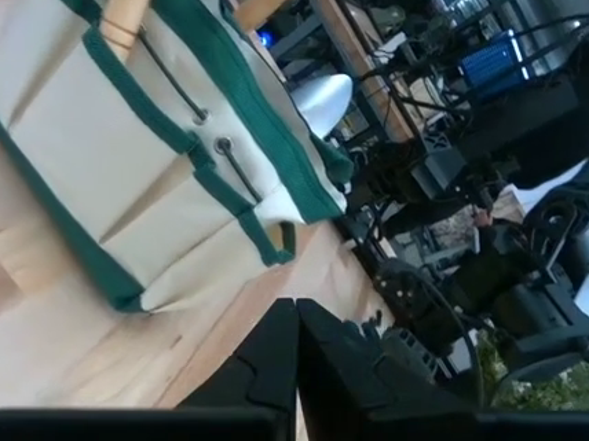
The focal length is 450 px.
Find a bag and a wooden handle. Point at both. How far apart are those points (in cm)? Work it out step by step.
Bag: at (178, 166), depth ≈ 23.8 cm
Wooden handle: at (113, 33), depth ≈ 22.2 cm
Gap across the image ≈ 7.1 cm
Depth gap = 23.8 - 22.2 = 1.6 cm
Total distance = √(gap across the image² + depth gap²) = √(7.1² + 1.6²) = 7.3 cm
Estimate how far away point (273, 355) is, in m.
0.074
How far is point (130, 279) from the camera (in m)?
0.275
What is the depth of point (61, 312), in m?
0.266
